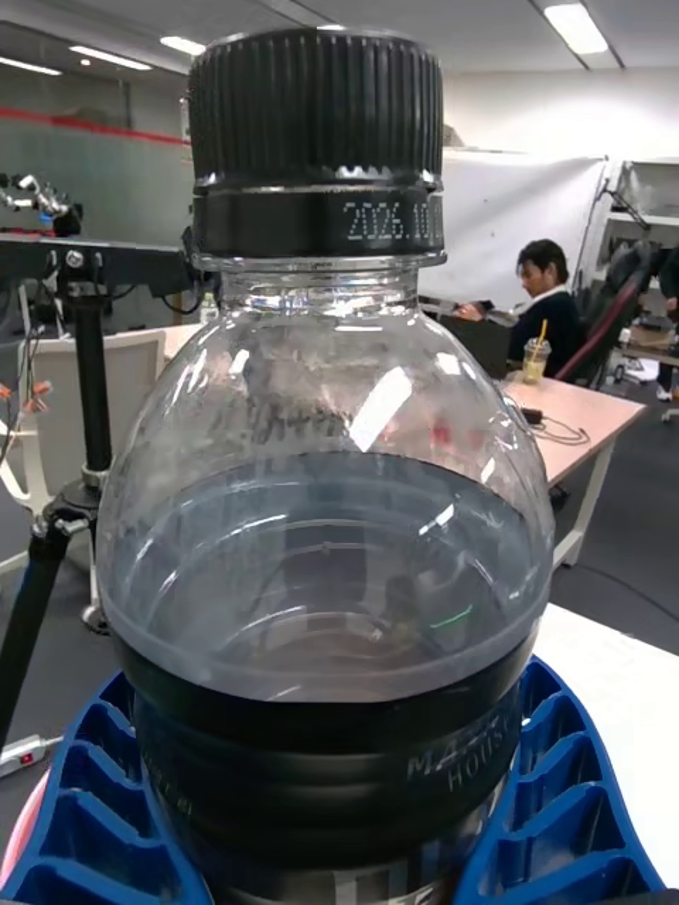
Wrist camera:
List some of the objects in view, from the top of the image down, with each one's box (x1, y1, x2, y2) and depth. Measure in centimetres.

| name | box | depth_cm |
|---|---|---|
| white backdrop | [419, 151, 605, 310] | 545.7 |
| white metal shelf | [608, 212, 679, 229] | 534.2 |
| red black office chair | [556, 242, 655, 386] | 245.5 |
| red black office chair | [576, 243, 644, 337] | 237.4 |
| black tripod | [0, 250, 112, 751] | 69.0 |
| black laptop | [424, 310, 515, 380] | 209.6 |
| beige chair | [0, 329, 166, 605] | 162.4 |
| plastic drink cup | [522, 338, 552, 385] | 209.3 |
| wooden desk | [618, 345, 679, 368] | 309.0 |
| wooden desk | [504, 379, 645, 568] | 184.9 |

